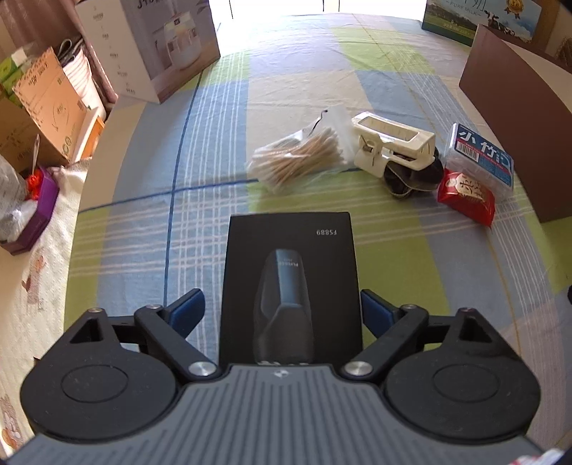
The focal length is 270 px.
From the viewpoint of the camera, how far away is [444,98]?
28.8 cm

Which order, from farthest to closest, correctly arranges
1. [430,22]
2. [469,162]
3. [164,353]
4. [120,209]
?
[430,22], [120,209], [469,162], [164,353]

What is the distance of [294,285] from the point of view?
12.9 cm

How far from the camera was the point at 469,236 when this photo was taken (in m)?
0.199

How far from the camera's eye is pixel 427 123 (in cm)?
26.4

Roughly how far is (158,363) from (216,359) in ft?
0.415

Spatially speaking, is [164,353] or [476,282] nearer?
[164,353]

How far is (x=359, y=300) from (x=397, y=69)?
35.8 centimetres

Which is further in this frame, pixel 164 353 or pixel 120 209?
pixel 120 209

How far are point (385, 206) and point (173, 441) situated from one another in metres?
0.225

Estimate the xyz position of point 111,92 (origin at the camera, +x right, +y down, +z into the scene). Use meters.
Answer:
(-0.965, -0.768, 1.148)

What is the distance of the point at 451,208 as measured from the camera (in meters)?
0.214

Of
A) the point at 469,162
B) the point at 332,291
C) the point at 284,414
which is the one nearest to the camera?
the point at 284,414

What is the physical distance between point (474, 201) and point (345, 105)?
17.8 cm

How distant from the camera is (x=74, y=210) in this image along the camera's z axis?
58.7 cm

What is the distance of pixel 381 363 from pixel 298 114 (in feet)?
0.879

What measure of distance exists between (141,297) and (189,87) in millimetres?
283

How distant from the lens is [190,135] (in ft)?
0.895

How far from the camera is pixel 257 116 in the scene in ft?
0.915

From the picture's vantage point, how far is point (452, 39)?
394mm

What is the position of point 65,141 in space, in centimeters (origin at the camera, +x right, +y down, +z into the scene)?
(-83.1, -33.4, 73.6)

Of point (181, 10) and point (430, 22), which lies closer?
point (181, 10)

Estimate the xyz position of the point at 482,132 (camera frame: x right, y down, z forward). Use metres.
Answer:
(0.263, -0.124, 0.257)
